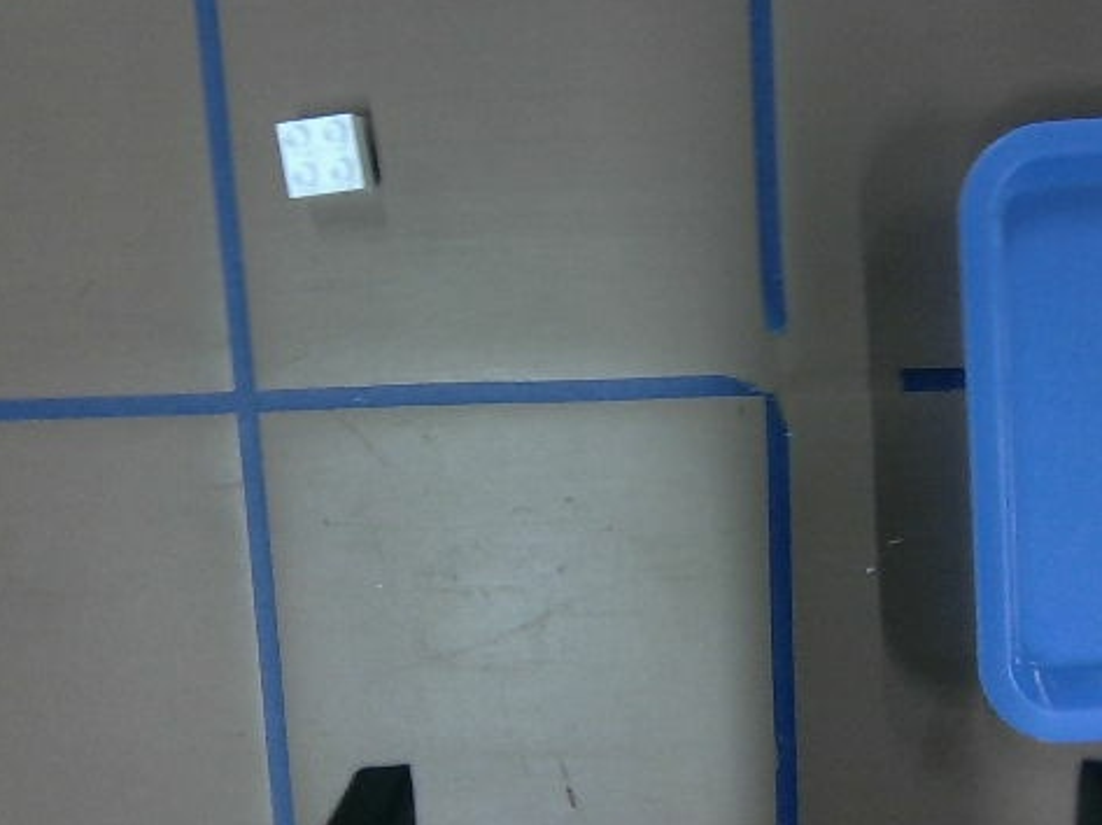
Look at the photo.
To move the block @ (322, 150) toward the middle of the image, do I slide it left or right?
A. right
B. left
A
Which half of the photo would a careless crop have to discard to lose the block @ (322, 150), left or right?
A. right
B. left
B
